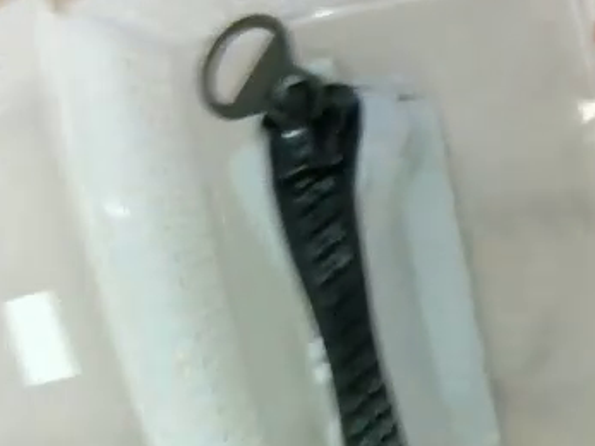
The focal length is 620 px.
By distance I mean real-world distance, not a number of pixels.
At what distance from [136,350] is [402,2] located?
0.186 meters

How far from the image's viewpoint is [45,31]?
232 millimetres

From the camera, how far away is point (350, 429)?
191 millimetres

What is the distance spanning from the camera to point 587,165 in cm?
25.3

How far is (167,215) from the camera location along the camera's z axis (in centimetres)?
26.2

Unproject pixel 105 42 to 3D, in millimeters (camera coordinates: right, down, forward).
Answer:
(-76, -73, 234)

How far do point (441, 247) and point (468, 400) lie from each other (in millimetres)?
73

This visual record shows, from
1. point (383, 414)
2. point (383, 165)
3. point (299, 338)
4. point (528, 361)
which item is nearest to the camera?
point (383, 414)

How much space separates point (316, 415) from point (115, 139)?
159 millimetres

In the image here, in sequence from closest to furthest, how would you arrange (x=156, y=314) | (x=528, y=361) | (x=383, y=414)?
1. (x=383, y=414)
2. (x=156, y=314)
3. (x=528, y=361)

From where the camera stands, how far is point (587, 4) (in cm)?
24.0

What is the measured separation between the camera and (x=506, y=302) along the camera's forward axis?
0.874ft

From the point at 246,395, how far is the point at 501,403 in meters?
0.122

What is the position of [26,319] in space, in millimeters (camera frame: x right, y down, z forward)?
(-155, 51, 330)

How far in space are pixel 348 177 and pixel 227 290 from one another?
124 mm

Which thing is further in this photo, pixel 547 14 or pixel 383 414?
pixel 547 14

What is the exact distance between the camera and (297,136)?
0.201 metres

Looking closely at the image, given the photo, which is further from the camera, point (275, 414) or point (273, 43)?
point (275, 414)

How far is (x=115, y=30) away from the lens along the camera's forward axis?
0.240m

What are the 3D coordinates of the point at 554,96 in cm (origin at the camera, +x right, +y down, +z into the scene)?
(11.1, -5.8, 25.4)

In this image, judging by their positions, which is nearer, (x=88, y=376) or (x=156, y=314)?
(x=156, y=314)

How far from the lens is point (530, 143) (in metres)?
0.259

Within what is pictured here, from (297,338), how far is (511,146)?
13.2 cm
